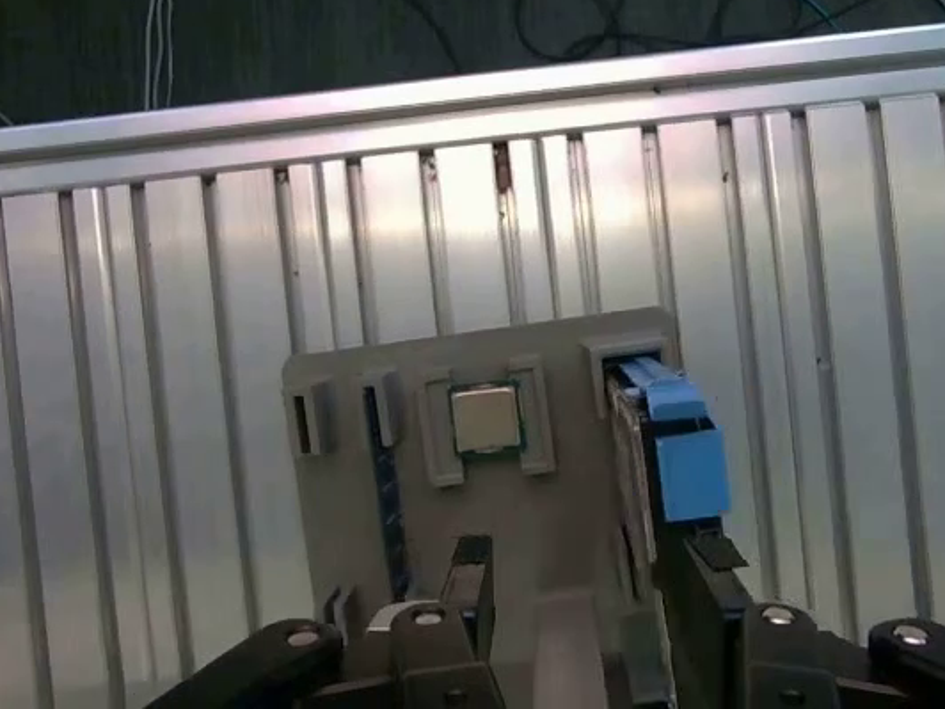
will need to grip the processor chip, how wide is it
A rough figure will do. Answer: 3 centimeters
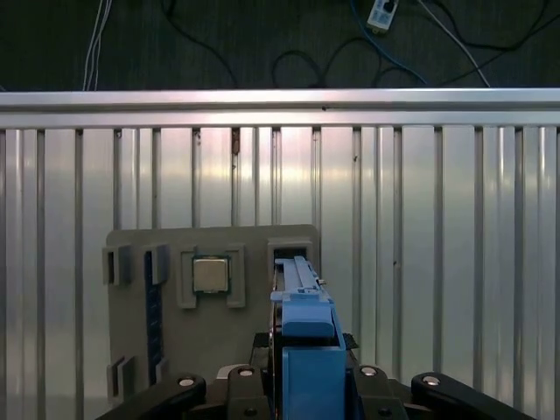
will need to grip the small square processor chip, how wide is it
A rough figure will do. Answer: 3 centimeters
